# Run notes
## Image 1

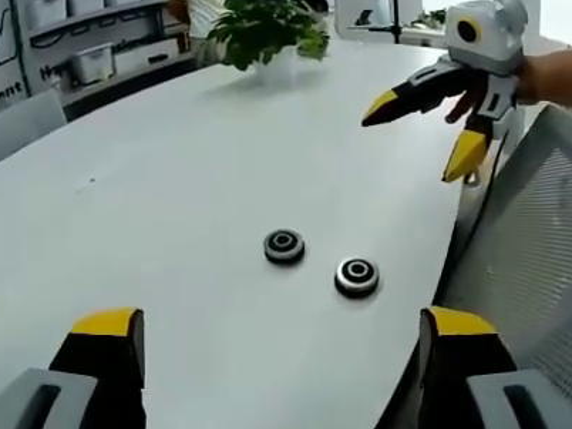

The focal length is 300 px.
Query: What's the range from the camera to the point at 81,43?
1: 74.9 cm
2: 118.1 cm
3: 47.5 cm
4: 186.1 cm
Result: 4
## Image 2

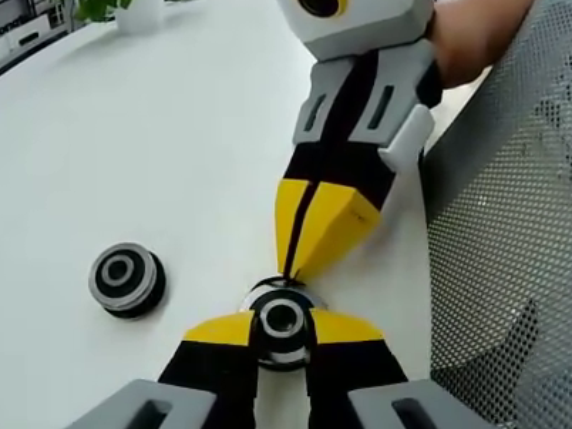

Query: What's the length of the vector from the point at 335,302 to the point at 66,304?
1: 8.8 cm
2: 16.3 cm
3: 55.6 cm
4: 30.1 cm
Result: 2
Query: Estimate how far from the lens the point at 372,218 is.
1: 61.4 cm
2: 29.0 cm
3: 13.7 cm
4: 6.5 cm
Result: 3
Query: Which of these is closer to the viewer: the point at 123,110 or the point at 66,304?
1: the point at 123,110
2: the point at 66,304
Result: 2
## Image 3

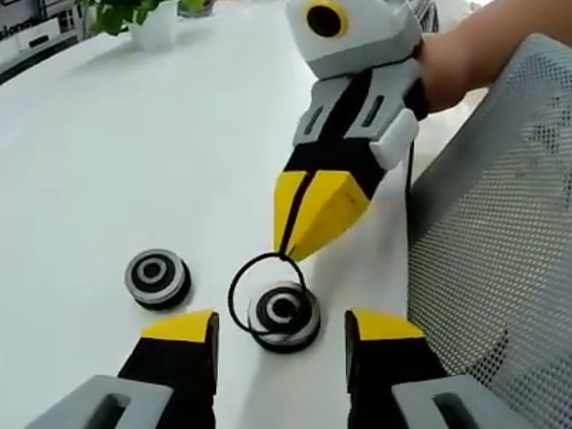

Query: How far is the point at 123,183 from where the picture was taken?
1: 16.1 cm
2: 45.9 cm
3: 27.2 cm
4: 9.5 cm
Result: 3
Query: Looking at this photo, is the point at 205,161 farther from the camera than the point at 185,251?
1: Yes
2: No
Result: 1
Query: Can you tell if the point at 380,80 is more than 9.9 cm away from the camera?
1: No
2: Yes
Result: 2
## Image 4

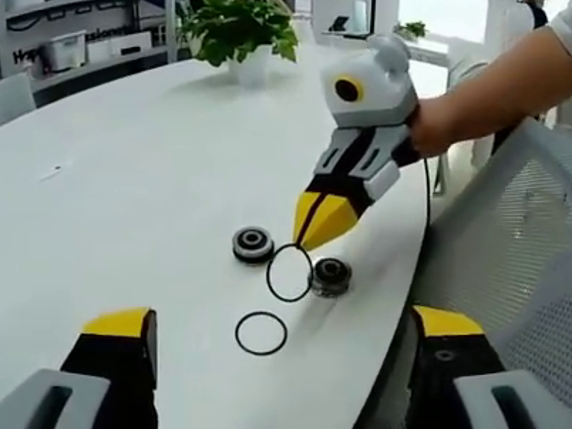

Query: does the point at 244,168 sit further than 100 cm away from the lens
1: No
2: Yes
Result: 1
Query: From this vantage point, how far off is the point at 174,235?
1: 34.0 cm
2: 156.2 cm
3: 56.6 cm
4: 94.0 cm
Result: 1
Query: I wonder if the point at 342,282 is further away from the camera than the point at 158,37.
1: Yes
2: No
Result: 2
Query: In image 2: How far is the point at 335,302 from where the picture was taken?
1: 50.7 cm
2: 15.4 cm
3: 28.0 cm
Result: 2
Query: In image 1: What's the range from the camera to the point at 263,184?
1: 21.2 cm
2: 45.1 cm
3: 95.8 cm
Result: 2
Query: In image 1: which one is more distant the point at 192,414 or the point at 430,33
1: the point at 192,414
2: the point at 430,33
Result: 2
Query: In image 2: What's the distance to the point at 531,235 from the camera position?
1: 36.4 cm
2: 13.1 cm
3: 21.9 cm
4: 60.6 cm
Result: 2
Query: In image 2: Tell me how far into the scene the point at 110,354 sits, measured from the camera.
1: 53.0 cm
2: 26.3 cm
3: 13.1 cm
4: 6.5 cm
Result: 3
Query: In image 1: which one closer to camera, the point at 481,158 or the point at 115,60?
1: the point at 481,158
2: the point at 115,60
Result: 1
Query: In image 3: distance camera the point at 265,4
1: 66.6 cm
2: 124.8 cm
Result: 2
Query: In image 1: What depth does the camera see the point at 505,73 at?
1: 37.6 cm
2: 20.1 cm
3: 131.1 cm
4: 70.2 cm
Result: 2
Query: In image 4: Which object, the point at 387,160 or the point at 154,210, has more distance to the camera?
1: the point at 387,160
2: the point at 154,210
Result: 2
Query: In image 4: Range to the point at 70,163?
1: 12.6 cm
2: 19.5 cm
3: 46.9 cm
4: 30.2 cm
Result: 3
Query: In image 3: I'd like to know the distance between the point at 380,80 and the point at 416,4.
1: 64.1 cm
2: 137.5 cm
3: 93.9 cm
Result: 3
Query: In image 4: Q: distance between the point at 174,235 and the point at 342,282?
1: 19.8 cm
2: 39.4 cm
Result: 1
